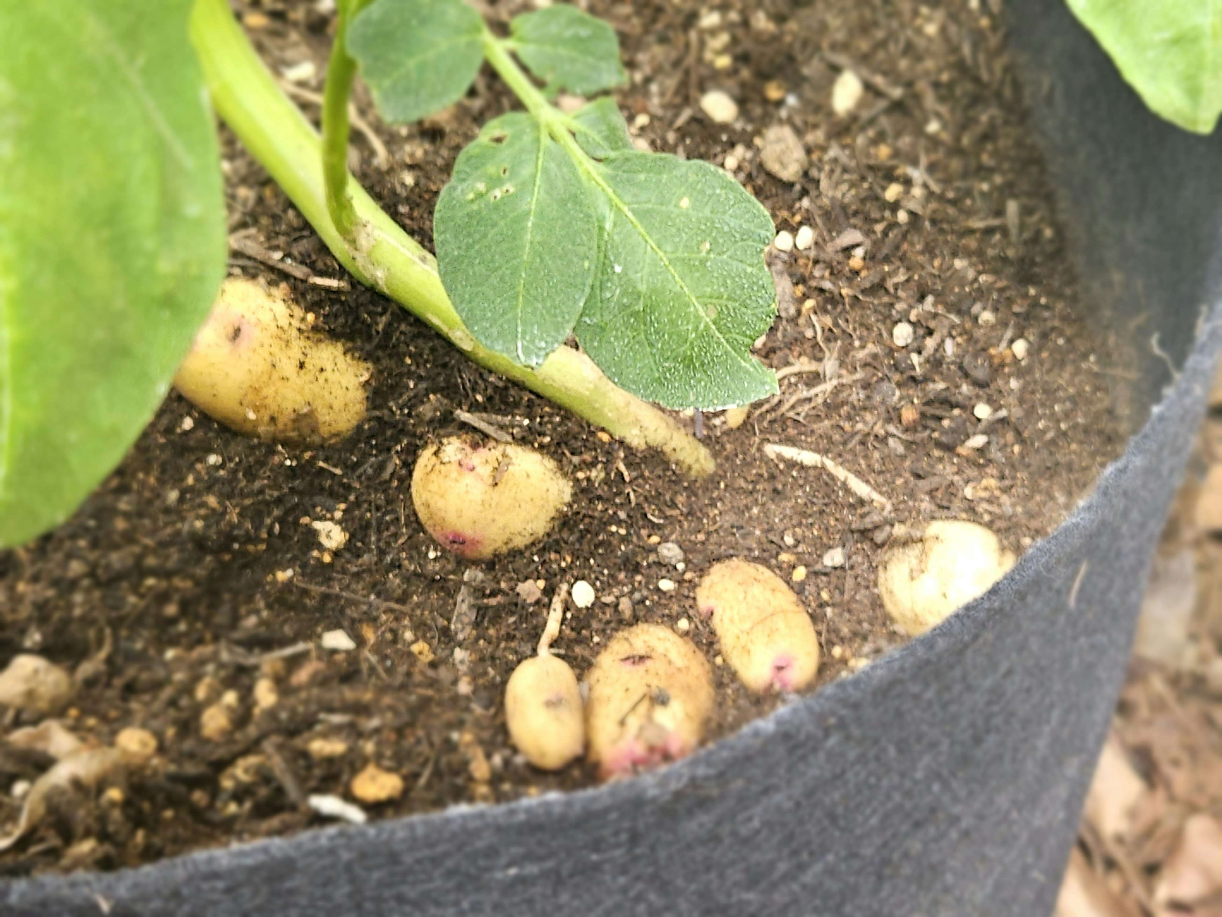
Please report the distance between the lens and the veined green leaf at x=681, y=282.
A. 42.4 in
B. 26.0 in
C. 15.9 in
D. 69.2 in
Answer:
C.
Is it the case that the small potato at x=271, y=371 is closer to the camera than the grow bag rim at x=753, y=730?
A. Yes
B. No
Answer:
B.
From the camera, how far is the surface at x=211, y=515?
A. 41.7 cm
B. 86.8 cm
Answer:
A.
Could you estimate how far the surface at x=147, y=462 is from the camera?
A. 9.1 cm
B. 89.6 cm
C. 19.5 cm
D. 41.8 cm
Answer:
D.
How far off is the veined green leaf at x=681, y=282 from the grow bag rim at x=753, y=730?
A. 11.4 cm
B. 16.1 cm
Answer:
A.
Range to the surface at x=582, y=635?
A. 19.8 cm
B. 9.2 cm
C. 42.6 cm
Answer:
C.
